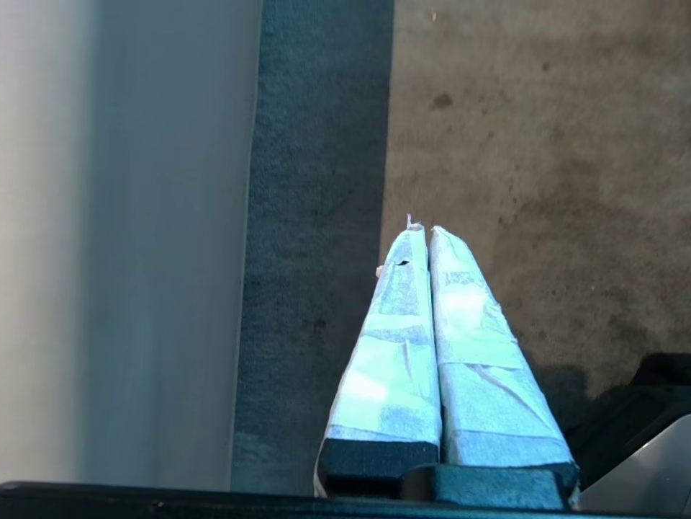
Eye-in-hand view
Q: Say which is nearer to the lens: the spot at (x=85, y=33) or the spot at (x=350, y=21). Tell me briefly.
A: I'd say the spot at (x=85, y=33).
Q: How far is the spot at (x=556, y=318) from where the picture was taken? Tell me briefly.
A: Depth: 58.0 cm.
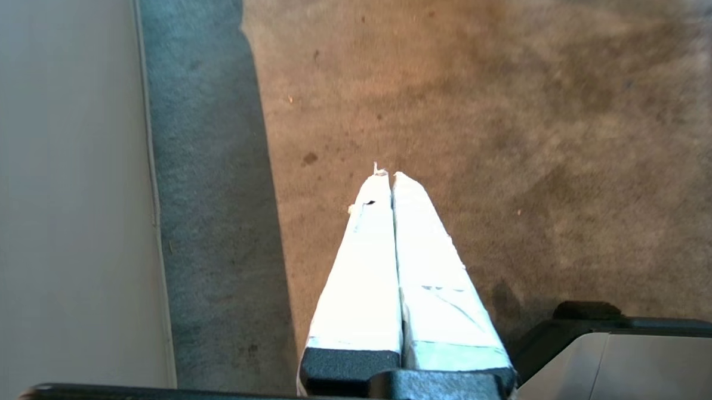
Q: Say which is nearer to the lens: the spot at (x=145, y=94) or the spot at (x=84, y=242). Tell me briefly.
A: I'd say the spot at (x=84, y=242).
Q: How far is the spot at (x=99, y=228) from where the picture was taken? Tell me briefly.
A: Depth: 35.7 cm.
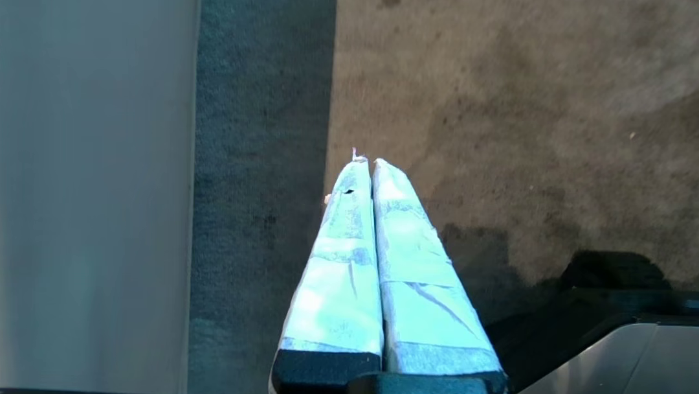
Q: How far is the spot at (x=312, y=218) from where the picture was taken? Tell me briefly.
A: Depth: 57.5 cm.
